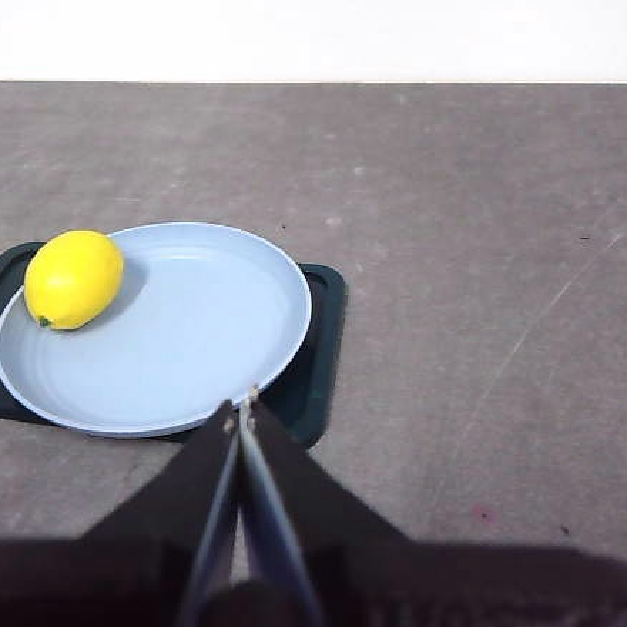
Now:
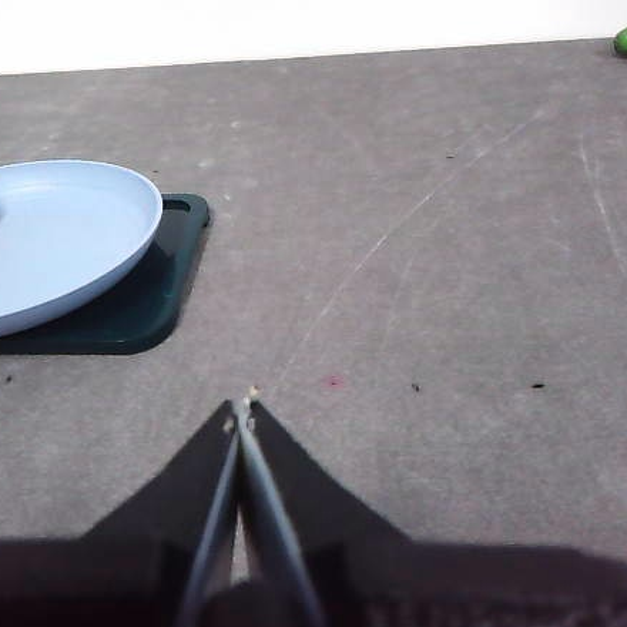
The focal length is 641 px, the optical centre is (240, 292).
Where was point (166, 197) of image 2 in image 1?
[301, 267]
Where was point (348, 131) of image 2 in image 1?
[476, 192]
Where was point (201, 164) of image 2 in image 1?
[328, 221]
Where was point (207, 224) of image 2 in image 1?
[343, 303]
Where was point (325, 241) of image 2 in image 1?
[463, 336]
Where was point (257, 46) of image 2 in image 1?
[374, 69]
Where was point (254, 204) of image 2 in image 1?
[386, 280]
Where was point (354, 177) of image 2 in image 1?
[486, 255]
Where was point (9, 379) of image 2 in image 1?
hidden
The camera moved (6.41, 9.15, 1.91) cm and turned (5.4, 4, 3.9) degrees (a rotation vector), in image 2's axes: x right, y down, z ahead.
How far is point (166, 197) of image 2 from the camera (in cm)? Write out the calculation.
Match in image 1: (301, 267)
Lens distortion: small
With the camera's turn undone = (301, 267) rotated by (-5.4, -4, -3.9) degrees = (256, 325)
Shift in y = 325 - 197 = 128 px
Pixels from centre = 325 - 292 = 33 px
Depth = (focal length * move down - pixels from centre * move ahead) / shift = (641 * 9.15 - 33 * 1.91) / 128 = (5865.15 - 63.03) / 128 = 5802.12 / 128 = 45.3 cm
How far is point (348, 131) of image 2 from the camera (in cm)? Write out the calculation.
Match in image 1: (476, 192)
Lens distortion: small
With the camera's turn undone = (476, 192) rotated by (-5.4, -4, -3.9) degrees = (419, 241)
Shift in y = 241 - 131 = 110 px
Pixels from centre = 241 - 292 = -51 px
Depth = (focal length * move down - pixels from centre * move ahead) / shift = (641 * 9.15 - (-51) * 1.91) / 110 = (5865.15 - (-97.41)) / 110 = 5962.56 / 110 = 54.2 cm
